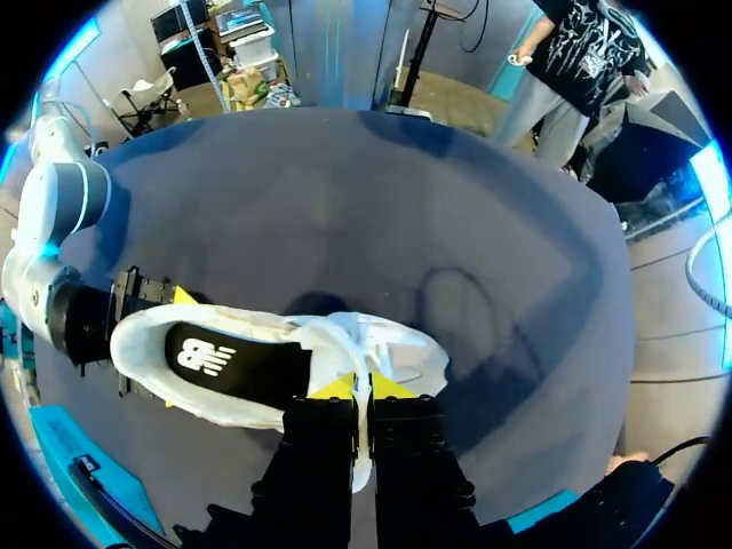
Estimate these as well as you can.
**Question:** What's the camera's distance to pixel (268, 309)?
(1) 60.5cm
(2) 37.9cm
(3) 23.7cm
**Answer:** (3)

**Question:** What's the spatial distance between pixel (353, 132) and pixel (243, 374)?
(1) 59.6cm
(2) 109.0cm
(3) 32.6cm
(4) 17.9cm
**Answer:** (3)

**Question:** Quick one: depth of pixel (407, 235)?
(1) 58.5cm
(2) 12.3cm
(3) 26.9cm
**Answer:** (3)

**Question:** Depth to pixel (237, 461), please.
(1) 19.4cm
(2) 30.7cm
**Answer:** (1)

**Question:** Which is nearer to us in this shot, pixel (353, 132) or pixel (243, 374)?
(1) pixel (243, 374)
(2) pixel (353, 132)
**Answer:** (1)

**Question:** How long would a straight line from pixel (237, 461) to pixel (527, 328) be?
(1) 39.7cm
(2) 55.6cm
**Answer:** (1)

